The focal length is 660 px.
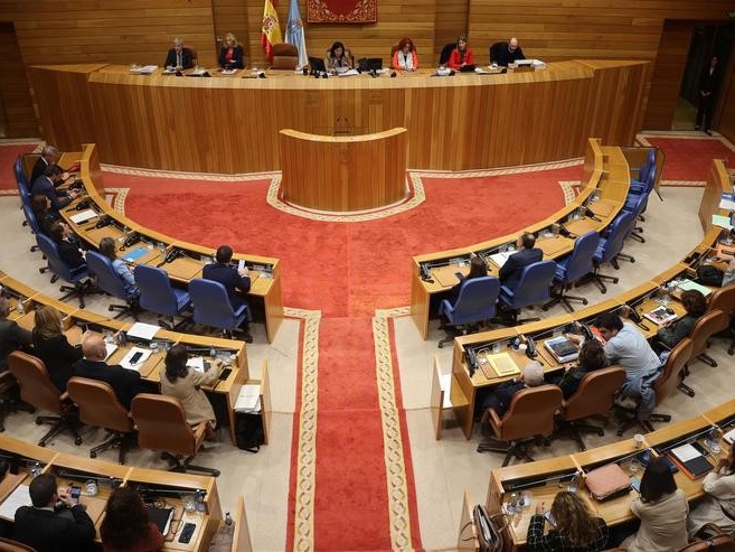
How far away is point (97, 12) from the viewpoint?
13.1m

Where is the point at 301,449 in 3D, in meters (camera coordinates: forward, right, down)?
(6.25, -0.62, 1.64)

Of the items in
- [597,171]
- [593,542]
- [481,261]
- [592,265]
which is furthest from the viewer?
[597,171]

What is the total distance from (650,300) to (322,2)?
9.34 metres

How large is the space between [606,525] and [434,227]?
623 centimetres

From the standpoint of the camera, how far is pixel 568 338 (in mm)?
6467

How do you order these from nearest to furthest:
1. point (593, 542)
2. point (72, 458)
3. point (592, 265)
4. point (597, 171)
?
1. point (593, 542)
2. point (72, 458)
3. point (592, 265)
4. point (597, 171)

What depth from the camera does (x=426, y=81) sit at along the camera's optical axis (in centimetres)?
1144

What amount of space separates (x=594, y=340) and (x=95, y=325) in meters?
4.75

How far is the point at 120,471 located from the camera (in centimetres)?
496

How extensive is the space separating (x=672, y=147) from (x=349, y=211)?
754 centimetres

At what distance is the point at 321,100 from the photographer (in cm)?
1138

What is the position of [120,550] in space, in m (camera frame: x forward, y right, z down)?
(4.20, -1.56, 1.73)

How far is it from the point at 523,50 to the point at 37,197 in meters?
9.92

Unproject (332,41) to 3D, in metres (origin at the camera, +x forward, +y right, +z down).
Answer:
(13.71, -0.72, -4.84)

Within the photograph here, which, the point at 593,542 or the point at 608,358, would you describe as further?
the point at 608,358

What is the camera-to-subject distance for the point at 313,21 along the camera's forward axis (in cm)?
1348

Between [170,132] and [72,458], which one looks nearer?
[72,458]

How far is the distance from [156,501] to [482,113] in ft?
29.6

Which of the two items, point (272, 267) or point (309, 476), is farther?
point (272, 267)

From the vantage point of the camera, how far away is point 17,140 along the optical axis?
13.8 meters

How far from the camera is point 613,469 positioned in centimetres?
495

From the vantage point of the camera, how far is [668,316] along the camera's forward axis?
22.5 ft
